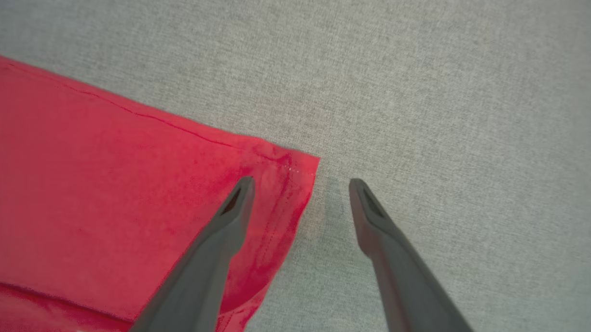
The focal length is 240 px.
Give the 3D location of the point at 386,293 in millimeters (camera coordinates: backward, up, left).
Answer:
(-68, -37, -26)

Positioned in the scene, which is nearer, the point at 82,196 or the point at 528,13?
the point at 82,196

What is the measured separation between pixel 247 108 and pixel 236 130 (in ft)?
0.050

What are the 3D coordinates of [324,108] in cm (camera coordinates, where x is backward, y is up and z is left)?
(-14.7, 3.6, -1.8)

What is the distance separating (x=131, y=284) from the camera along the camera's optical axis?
142mm

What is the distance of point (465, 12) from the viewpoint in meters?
0.156

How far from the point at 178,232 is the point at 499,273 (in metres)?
0.216

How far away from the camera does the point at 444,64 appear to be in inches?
6.05

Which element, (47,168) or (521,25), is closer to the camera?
(47,168)

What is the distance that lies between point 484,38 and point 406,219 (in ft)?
0.438

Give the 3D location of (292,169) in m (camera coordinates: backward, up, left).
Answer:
(-0.144, -0.002, 0.002)

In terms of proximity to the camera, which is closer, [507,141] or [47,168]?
[47,168]

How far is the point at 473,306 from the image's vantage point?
163 millimetres

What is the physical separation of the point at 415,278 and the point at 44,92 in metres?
0.209

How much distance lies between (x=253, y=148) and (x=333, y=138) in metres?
0.050

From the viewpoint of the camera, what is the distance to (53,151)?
135 millimetres

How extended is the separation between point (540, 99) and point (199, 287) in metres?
0.234

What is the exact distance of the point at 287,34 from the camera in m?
0.145

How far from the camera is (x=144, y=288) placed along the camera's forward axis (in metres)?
0.143

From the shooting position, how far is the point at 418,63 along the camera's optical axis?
15.2 centimetres

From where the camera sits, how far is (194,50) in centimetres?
14.1
